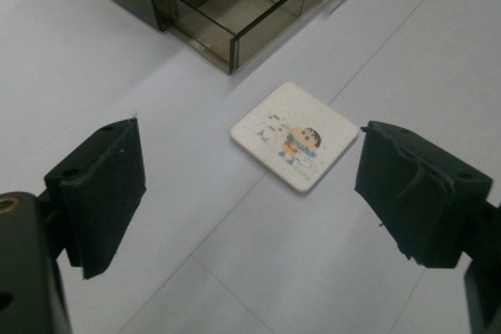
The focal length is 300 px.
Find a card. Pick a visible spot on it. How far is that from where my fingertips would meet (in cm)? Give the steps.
Where the fingertips would meet: pixel (244, 154), depth ≈ 10.8 cm
Card: pixel (292, 132), depth ≈ 18.1 cm
Ahead = object depth - fingertip depth = 18.1 - 10.8 = 7.3 cm
Right of the fingertips ≈ 3.2 cm
Down from the fingertips ≈ -1.6 cm
Straight-line distance = sqrt(ahead^2 + right^2 + down^2) = sqrt(7.3^2 + 3.2^2 + (-1.6)^2) = 8.1 cm
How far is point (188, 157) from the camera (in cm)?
17.9
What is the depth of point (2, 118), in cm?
19.5
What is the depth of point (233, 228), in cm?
15.9
